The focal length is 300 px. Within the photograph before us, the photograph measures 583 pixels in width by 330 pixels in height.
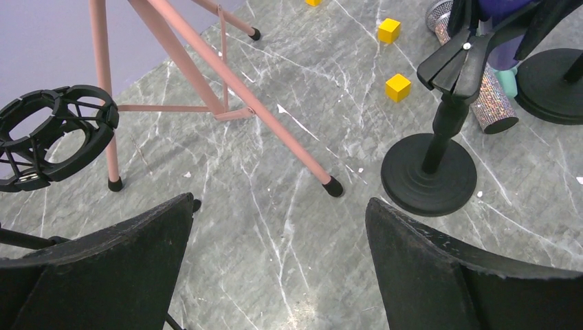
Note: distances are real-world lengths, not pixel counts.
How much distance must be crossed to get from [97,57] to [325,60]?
0.330 meters

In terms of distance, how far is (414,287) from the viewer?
9.0 cm

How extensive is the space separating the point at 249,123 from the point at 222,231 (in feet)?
0.574

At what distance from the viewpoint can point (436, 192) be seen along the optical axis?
34.9cm

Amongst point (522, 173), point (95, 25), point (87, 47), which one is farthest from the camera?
point (87, 47)

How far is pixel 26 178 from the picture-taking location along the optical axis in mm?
193

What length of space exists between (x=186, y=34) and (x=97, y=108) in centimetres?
10.2

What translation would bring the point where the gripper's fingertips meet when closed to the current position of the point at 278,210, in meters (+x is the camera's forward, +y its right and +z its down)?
(0.250, -0.011, 0.040)

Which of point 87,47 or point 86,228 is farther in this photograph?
point 87,47

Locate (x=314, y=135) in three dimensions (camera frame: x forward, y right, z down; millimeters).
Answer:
(439, 35, -47)

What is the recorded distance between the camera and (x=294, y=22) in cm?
55.9

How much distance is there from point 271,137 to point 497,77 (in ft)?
1.043

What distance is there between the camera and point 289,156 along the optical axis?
43.2 centimetres

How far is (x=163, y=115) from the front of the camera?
52.7 centimetres

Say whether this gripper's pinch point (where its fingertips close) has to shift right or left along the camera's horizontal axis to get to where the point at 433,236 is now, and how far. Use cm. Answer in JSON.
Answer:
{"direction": "right", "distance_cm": 5.1}

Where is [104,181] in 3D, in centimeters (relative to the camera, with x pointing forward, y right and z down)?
(49.0, -31.1, 2.4)

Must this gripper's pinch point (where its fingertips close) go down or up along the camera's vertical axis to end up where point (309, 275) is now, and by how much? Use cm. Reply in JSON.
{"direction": "down", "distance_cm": 11.2}

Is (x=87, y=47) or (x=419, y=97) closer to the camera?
(x=419, y=97)

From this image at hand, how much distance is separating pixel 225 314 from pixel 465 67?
1.144ft

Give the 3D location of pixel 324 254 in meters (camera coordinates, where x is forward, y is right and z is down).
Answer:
(0.359, 0.041, 0.106)

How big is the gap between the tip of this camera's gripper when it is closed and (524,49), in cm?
17.5

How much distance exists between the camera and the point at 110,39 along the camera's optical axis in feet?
1.711

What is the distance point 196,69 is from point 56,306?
349mm

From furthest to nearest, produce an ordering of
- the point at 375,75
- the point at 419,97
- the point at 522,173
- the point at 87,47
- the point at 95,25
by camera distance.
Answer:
the point at 87,47, the point at 375,75, the point at 419,97, the point at 522,173, the point at 95,25

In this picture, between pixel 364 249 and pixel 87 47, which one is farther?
pixel 87 47

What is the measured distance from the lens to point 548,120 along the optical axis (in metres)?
0.368

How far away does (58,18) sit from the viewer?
46.1 centimetres
